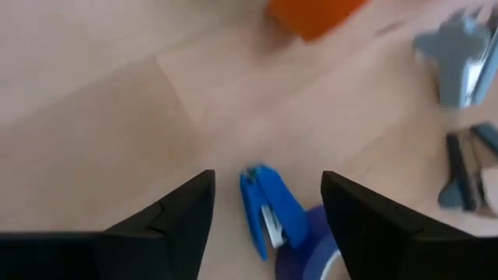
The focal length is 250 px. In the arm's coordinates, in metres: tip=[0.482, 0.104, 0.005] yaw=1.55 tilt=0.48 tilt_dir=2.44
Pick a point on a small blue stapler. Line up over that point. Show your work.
Small blue stapler: pixel (268, 211)
Where the gripper would land: (273, 183)
Offset right in the image ~ -0.002 m
Offset up in the image ~ -0.012 m
Image right, in the arm's axes = (cos(yaw), sin(yaw)) = (cos(1.55), sin(1.55)) = (0.021, 1.000)
Image up, in the arm's axes = (-sin(yaw), cos(yaw)) = (-1.000, 0.021)
Move = offset right * image right + offset up * image up = -0.002 * (0.021, 1.000) + (-0.012) * (-1.000, 0.021) = (0.012, -0.002) m
Target = tip + move = (0.482, 0.104) + (0.012, -0.002) = (0.494, 0.102) m
Length of the move = sqrt(0.012**2 + (-0.002)**2) = 0.012 m
Lined up before moving (within 0.02 m)? 0.012 < 0.02, so yes
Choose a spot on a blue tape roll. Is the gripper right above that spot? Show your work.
Blue tape roll: pixel (317, 247)
Where the gripper would land: (273, 183)
Offset right in the image ~ 0.018 m
Offset up in the image ~ -0.027 m
Image right, in the arm's axes = (cos(yaw), sin(yaw)) = (cos(1.55), sin(1.55)) = (0.021, 1.000)
Image up, in the arm's axes = (-sin(yaw), cos(yaw)) = (-1.000, 0.021)
Move = offset right * image right + offset up * image up = 0.018 * (0.021, 1.000) + (-0.027) * (-1.000, 0.021) = (0.027, 0.017) m
Target = tip + move = (0.482, 0.104) + (0.027, 0.017) = (0.509, 0.121) m
Length of the move = sqrt(0.027**2 + 0.017**2) = 0.032 m
Lined up (within 0.02 m)? 0.032 >= 0.02, so no
